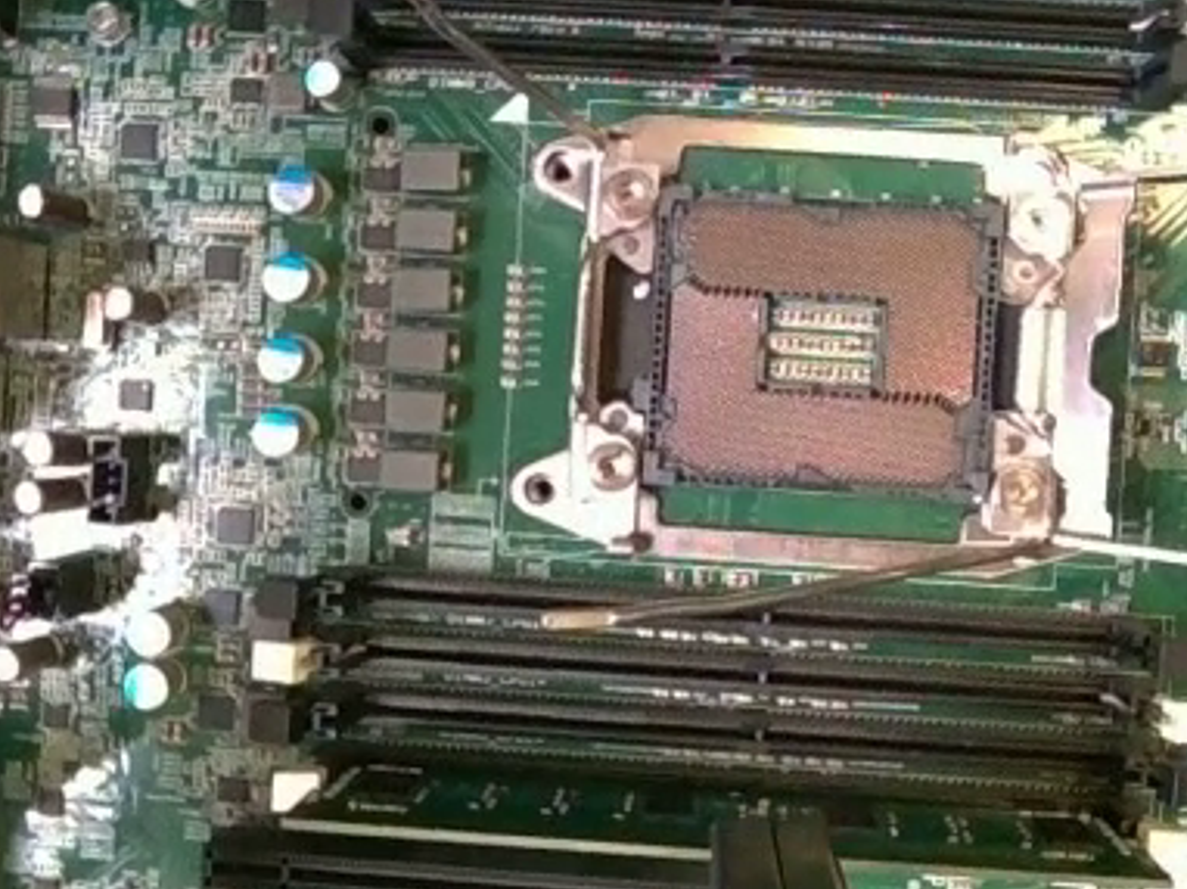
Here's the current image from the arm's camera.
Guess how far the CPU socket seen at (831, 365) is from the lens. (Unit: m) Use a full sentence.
The distance between the lens and the CPU socket seen at (831, 365) is 0.213 m.
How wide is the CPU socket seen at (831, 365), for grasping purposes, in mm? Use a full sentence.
Measured across, the CPU socket seen at (831, 365) comes to 86 mm.
